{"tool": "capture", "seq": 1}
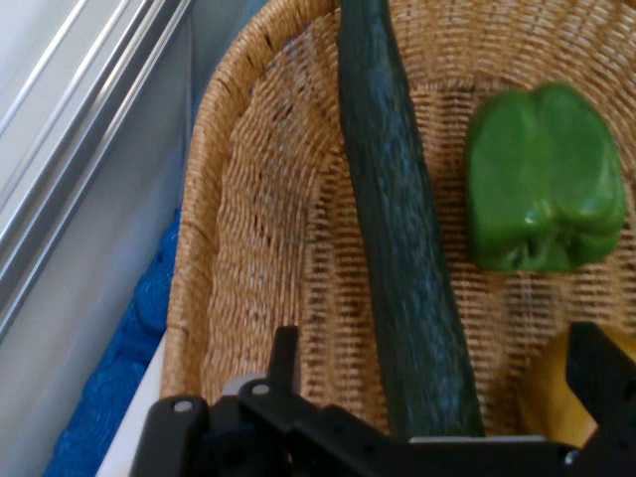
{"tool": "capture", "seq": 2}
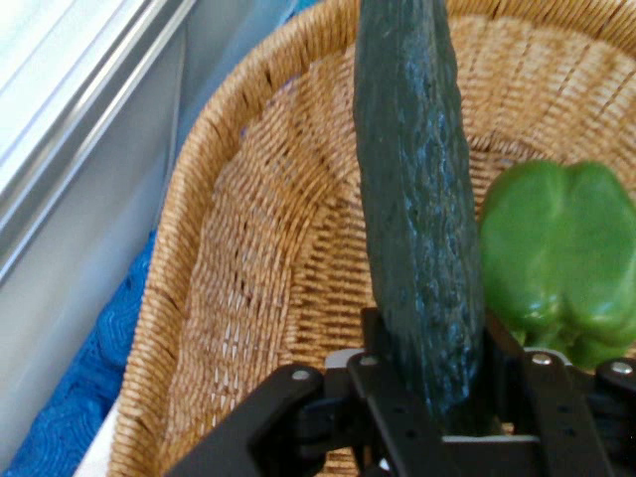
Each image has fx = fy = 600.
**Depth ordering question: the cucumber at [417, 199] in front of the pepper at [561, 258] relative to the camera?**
yes

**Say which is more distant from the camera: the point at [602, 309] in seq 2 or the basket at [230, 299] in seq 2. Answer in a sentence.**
In terms of distance to the camera, between the point at [602, 309] in seq 2 and the basket at [230, 299] in seq 2 the larger belongs to the basket at [230, 299] in seq 2.

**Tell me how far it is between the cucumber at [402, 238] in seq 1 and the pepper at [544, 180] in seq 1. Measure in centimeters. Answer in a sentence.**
The cucumber at [402, 238] in seq 1 and the pepper at [544, 180] in seq 1 sit about 6.3 centimeters from each other.

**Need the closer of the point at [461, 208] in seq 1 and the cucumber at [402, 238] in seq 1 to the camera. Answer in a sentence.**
Comparing the point at [461, 208] in seq 1 and the cucumber at [402, 238] in seq 1, the smaller distance from the camera belongs to the cucumber at [402, 238] in seq 1.

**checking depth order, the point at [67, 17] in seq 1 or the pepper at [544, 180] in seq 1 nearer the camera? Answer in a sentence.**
In the depth comparison of the point at [67, 17] in seq 1 and the pepper at [544, 180] in seq 1, the closer one is the pepper at [544, 180] in seq 1.

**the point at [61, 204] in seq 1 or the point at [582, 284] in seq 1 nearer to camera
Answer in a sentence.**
Looking at the point at [61, 204] in seq 1 and the point at [582, 284] in seq 1, the camera sits closer to the point at [582, 284] in seq 1.

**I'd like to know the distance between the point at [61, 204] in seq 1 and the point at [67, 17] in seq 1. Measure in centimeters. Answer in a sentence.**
The actual distance between the point at [61, 204] in seq 1 and the point at [67, 17] in seq 1 is close to 13.0 centimeters.

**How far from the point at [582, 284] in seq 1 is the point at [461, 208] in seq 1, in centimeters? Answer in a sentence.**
Taking depth into account, the point at [461, 208] in seq 1 and the point at [582, 284] in seq 1 are 7.0 centimeters apart.

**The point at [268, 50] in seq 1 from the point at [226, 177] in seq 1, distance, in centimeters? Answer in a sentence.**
The segment joining the point at [268, 50] in seq 1 and the point at [226, 177] in seq 1 has a length of 6.6 centimeters.

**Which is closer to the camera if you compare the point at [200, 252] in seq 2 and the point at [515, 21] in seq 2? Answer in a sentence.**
Checking the point at [200, 252] in seq 2 against the point at [515, 21] in seq 2, the one with less depth is the point at [200, 252] in seq 2.

